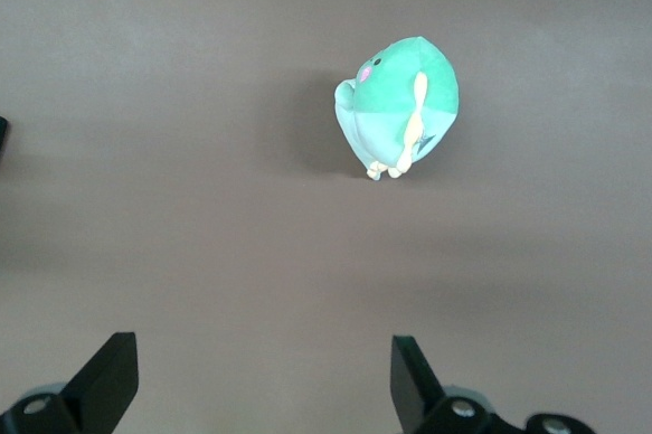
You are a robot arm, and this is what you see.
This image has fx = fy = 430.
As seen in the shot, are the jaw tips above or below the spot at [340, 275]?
In the shot, the jaw tips are below the spot at [340, 275].
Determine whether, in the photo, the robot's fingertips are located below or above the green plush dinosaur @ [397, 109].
The robot's fingertips appear below the green plush dinosaur @ [397, 109] in the photo.
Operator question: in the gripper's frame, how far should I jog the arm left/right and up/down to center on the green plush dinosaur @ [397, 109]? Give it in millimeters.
Shift 107 millimeters right and 105 millimeters up.
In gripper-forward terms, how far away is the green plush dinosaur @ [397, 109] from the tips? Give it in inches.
Around 10.0 inches forward.
